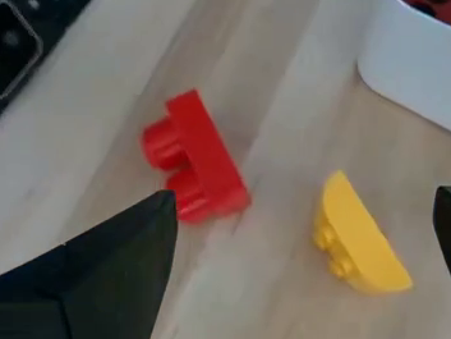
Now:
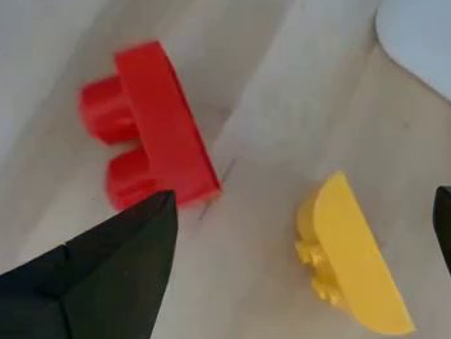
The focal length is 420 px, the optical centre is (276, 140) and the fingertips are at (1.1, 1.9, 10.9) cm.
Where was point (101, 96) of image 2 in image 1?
[157, 135]
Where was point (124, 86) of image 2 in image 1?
[174, 122]
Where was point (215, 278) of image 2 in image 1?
[251, 269]
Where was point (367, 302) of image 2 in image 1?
[370, 263]
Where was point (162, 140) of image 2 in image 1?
[205, 161]
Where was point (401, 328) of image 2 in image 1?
[402, 283]
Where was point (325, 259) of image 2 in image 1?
[334, 234]
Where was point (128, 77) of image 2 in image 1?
[177, 116]
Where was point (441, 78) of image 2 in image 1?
[412, 99]
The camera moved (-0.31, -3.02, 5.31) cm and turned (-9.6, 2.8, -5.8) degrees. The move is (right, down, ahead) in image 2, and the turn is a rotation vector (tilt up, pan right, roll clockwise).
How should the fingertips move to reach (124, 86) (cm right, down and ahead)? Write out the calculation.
Same point in image 1: (174, 122)
Lens distortion: small
Corrected for the turn = (174, 122) rotated by (9.6, -2.8, 5.8) degrees = (155, 38)
Shift in y = 38 - 86 = -48 px
Pixels from centre = 38 - 140 = -102 px
Depth = (focal length * move down - pixels from centre * move ahead) / shift = (420 * (-3.02) - (-102) * 5.31) / (-48) = (-1268.4 - (-541.62)) / (-48) = -726.78 / (-48) = 15.1 cm
Right of the camera = (x - centre x) * depth / focal length = (124 - 276) * 15.1 / 420 = -5.5 cm
Down from the camera = (y - centre y) * depth / focal length = (86 - 140) * 15.1 / 420 = -1.9 cm
From the fingertips = (right, down, depth) - fingertips = (-5.5, -1.9, 15.1) - (1.1, 1.9, 10.9) = (-6.6, -3.8, 4.2) cm
Between the fingers? no
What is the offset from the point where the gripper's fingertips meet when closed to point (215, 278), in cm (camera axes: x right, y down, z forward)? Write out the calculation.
Same point in image 1: (251, 269)
Lens distortion: small
Corrected for the turn = (251, 269) rotated by (9.6, -2.8, 5.8) degrees = (223, 192)
Shift in y = 192 - 278 = -86 px
Pixels from centre = 192 - 140 = 52 px
Depth = (focal length * move down - pixels from centre * move ahead) / shift = (420 * (-3.02) - 52 * 5.31) / (-86) = (-1268.4 - 276.12) / (-86) = -1544.52 / (-86) = 18.0 cm
Right of the camera = (x - centre x) * depth / focal length = (215 - 276) * 18.0 / 420 = -2.6 cm
Down from the camera = (y - centre y) * depth / focal length = (278 - 140) * 18.0 / 420 = 5.9 cm
From the fingertips = (right, down, depth) - fingertips = (-2.6, 5.9, 18.0) - (1.1, 1.9, 10.9) = (-3.7, 4.0, 7.1) cm
Between the fingers? no
